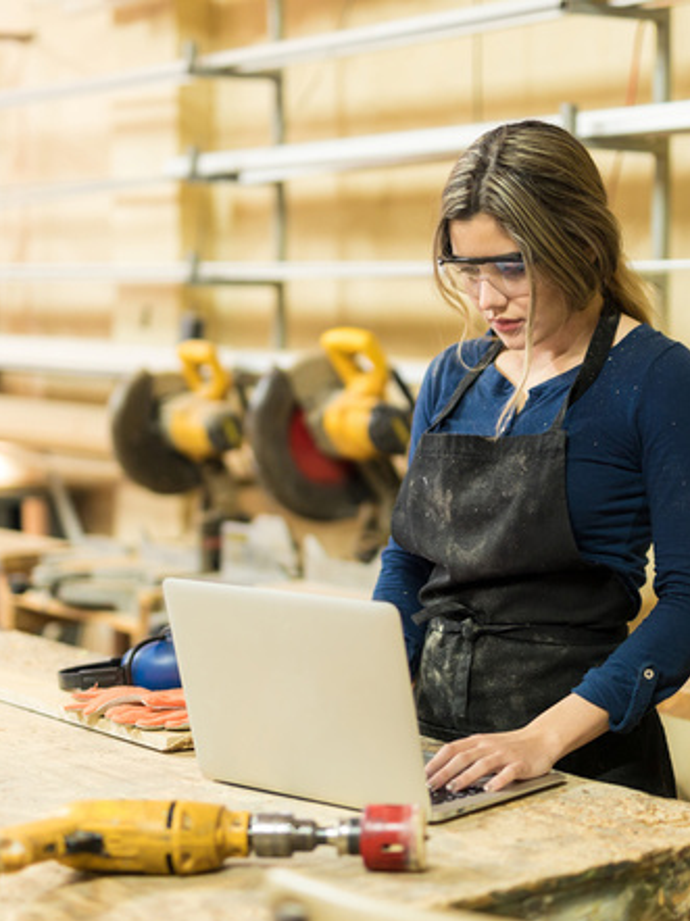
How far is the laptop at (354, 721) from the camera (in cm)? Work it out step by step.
Edges: (187, 713), (564, 776)
Real span ~ 36.5 cm
Span in pixels = sqrt((564 - 187)**2 + (776 - 713)**2) = 382 px
Focal length ~ 1540 px
Distance from the camera = focal length * real span / span in pixels = 1540 * 36.5 / 382 = 147.1 cm
